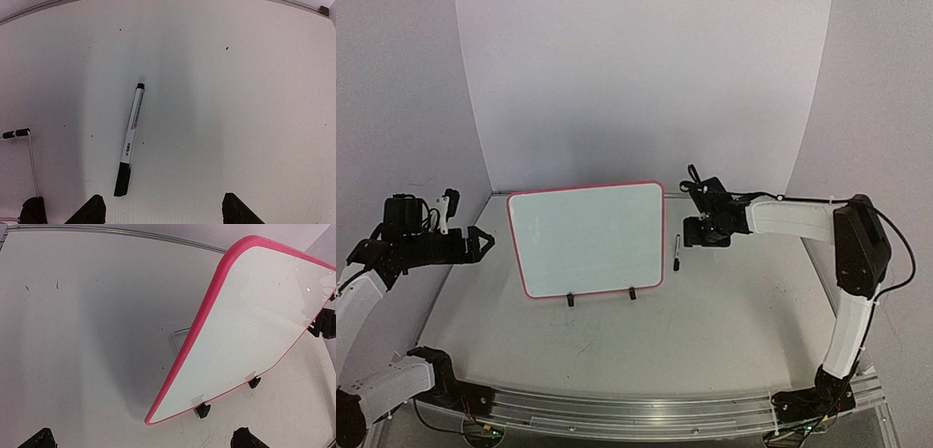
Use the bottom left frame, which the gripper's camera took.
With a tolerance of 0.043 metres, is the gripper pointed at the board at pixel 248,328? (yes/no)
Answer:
No.
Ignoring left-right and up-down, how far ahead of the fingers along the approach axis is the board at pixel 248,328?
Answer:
Roughly 0.108 metres ahead of the tips.
